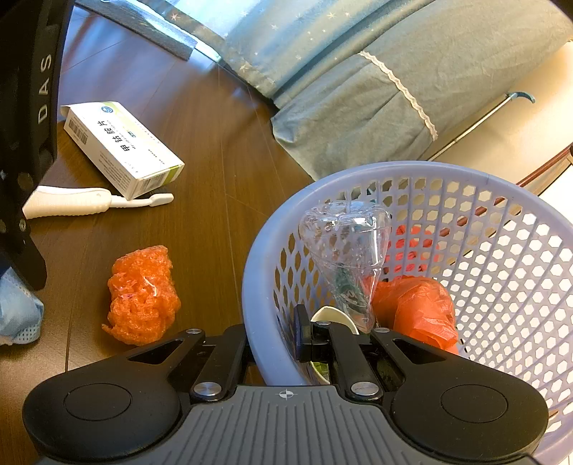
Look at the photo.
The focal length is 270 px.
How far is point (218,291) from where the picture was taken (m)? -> 0.241 metres
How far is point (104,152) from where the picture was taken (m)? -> 0.182 metres
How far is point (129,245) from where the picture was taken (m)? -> 0.189 metres
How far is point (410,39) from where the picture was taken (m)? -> 0.573 metres
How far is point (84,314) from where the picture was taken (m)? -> 0.131 metres
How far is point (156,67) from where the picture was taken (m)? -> 0.423 metres
